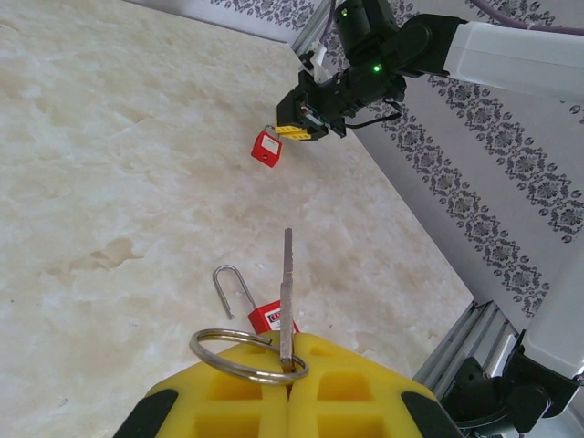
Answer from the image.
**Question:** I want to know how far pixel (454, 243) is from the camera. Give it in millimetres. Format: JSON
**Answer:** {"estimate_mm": 757}

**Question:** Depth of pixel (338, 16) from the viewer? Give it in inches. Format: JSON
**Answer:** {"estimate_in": 18.2}

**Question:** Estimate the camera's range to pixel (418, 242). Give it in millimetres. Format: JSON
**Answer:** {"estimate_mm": 688}

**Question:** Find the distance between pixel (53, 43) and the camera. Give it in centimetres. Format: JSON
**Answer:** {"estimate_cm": 43.1}

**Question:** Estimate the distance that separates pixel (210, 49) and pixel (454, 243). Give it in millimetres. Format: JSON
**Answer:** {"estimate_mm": 619}

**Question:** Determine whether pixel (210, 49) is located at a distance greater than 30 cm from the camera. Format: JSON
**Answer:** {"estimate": true}

